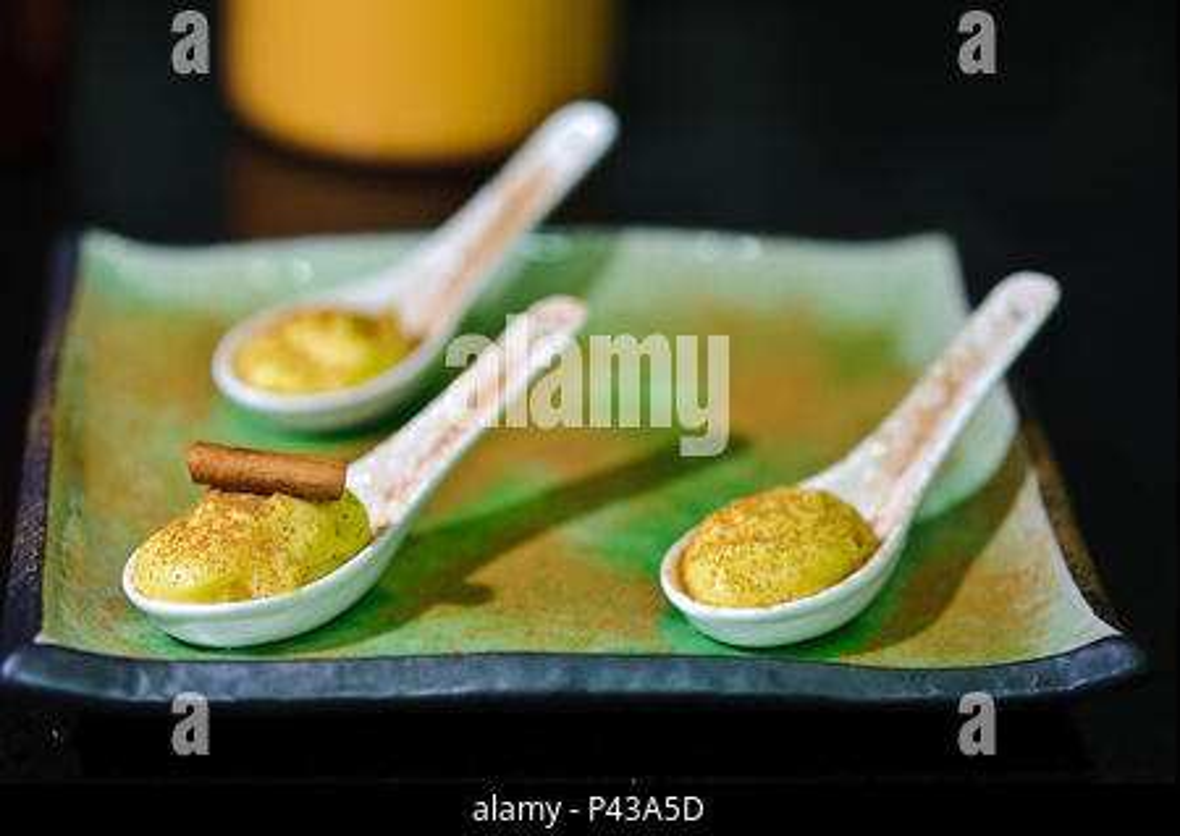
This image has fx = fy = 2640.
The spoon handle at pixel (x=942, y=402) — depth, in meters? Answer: 0.584
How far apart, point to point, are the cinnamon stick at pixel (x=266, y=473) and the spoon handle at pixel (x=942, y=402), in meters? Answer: 0.154
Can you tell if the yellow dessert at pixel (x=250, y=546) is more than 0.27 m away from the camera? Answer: Yes.
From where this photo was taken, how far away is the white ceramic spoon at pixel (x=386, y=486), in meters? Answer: 0.559
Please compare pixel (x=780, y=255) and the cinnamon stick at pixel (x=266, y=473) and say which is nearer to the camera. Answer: cinnamon stick at pixel (x=266, y=473)
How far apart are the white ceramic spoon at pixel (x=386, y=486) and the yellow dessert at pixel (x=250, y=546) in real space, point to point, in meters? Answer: 0.048
